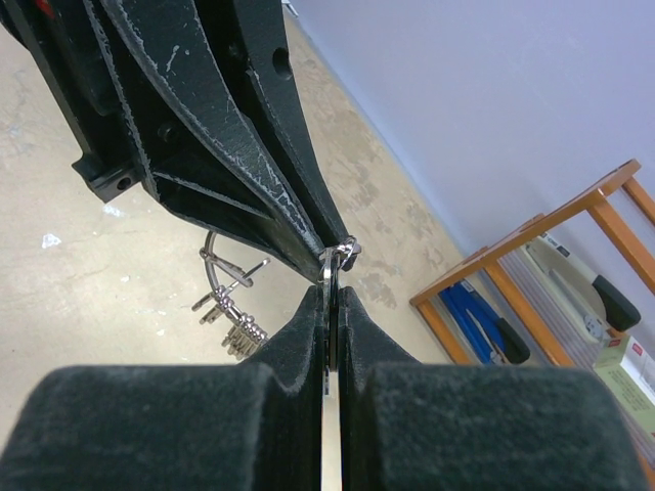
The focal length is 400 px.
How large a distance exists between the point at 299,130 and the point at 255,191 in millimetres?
27

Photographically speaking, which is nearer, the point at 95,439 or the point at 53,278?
the point at 95,439

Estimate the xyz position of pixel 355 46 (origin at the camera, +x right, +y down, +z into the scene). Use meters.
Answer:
(0.039, -0.376, 0.734)

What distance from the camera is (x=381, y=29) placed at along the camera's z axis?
68.4cm

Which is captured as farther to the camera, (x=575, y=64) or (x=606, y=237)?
(x=606, y=237)

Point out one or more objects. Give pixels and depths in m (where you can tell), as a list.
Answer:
- flat silver key [331, 292]: 0.133 m
- small ring [348, 251]

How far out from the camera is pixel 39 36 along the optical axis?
107 millimetres

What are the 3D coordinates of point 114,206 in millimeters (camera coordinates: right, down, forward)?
(-259, -53, 469)

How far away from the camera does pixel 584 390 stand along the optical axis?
33 millimetres

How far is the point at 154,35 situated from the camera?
0.10 metres

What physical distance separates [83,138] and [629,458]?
16.4 centimetres

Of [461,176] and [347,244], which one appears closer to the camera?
[347,244]

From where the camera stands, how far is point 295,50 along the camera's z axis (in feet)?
2.43

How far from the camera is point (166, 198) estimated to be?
16.3 centimetres

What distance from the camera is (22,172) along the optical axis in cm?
44.1

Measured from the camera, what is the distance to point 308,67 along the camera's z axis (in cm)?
73.3

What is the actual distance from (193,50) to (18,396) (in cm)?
39.7

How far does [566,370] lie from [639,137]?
0.58 metres
